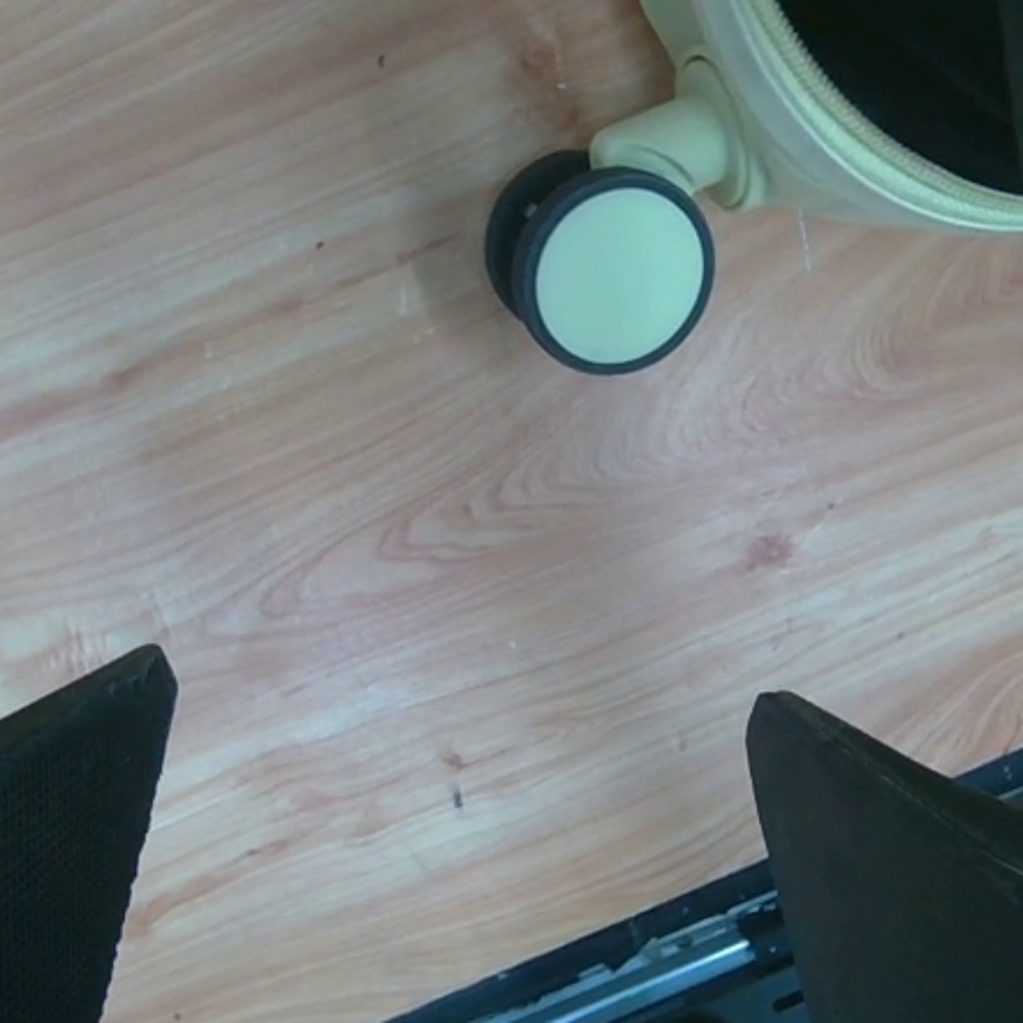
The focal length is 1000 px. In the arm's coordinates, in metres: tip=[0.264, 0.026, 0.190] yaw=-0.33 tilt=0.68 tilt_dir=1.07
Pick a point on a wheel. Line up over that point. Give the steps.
Wheel: pixel (598, 232)
Spot straight below the gripper: (392, 508)
Error right in the picture: about 0.050 m
Error up in the picture: about 0.080 m
Picture right, in the arm's axes = (cos(yaw), sin(yaw)) = (cos(-0.33), sin(-0.33)) = (0.946, -0.324)
Picture up, in the arm's axes = (-sin(yaw), cos(yaw)) = (0.324, 0.946)
Move = error right * picture right + error up * picture up = 0.050 * (0.946, -0.324) + 0.080 * (0.324, 0.946) = (0.073, 0.059) m
New position = tip + move = (0.264, 0.026) + (0.073, 0.059) = (0.337, 0.085) m
Length of the move = sqrt(0.073^2 + 0.059^2) = 0.094 m
Lined up before the move (within 0.02 m)? 0.094 >= 0.02, so no
